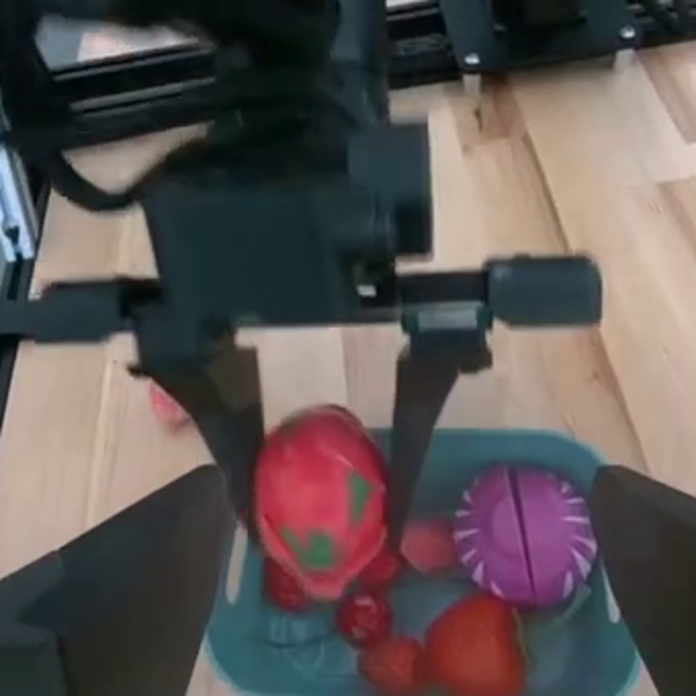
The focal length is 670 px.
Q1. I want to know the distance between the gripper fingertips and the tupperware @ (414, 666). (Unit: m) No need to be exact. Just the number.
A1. 0.18

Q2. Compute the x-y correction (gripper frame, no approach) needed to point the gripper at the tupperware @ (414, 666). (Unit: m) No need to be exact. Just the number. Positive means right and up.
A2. [0.01, -0.14]

